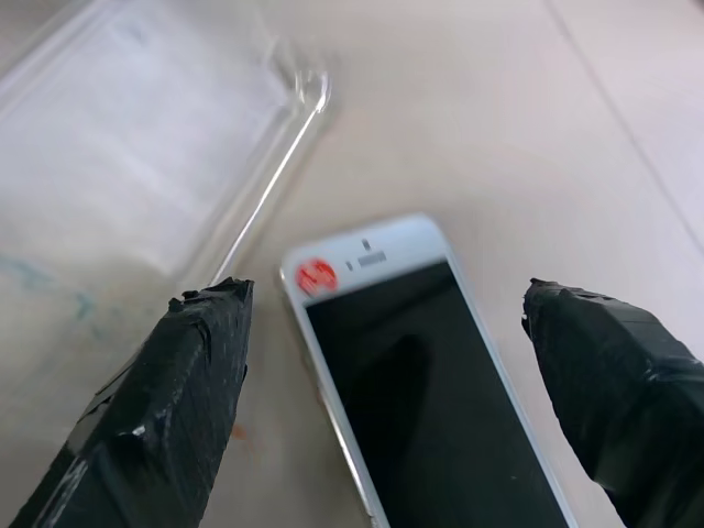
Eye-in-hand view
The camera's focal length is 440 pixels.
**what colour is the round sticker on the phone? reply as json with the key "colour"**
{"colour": "red"}

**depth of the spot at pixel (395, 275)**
12.9 cm

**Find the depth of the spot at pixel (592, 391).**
7.1 cm

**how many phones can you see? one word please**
one

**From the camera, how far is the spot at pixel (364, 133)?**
14.7 cm

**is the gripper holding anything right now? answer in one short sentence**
no, the gripper isn't holding anything.

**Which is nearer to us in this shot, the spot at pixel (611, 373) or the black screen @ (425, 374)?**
the spot at pixel (611, 373)

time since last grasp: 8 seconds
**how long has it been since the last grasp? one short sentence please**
it's been 8 seconds since the last grasp.

